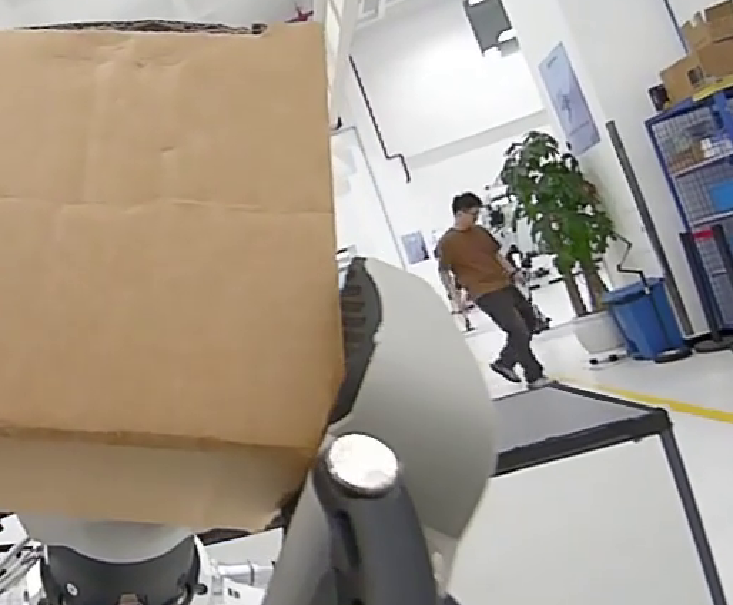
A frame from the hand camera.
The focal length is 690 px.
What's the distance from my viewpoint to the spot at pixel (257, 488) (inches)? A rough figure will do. Around 4 in.
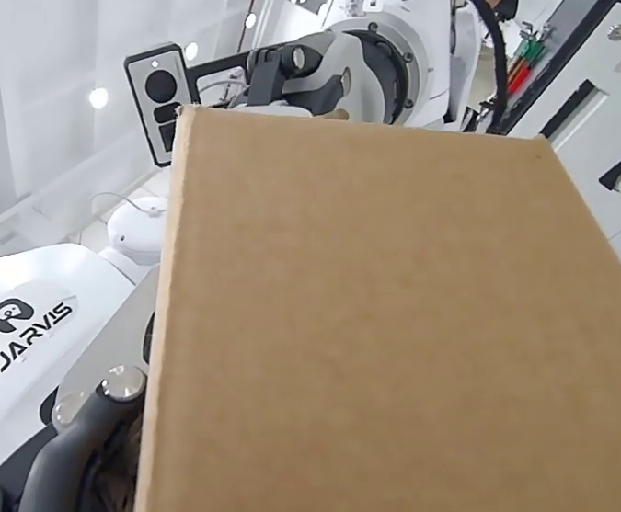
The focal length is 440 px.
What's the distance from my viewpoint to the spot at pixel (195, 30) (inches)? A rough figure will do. Around 236 in.
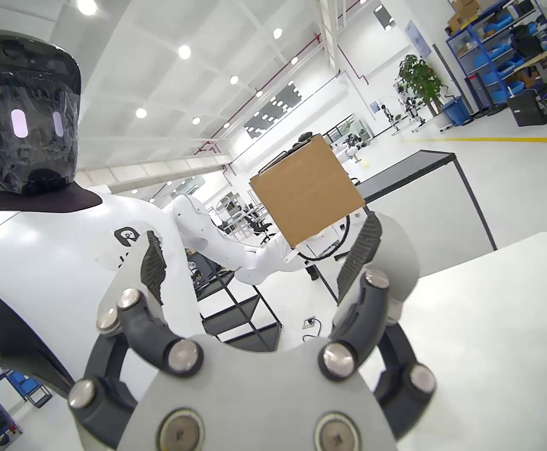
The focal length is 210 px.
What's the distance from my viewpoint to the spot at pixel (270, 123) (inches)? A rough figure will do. Around 284 in.
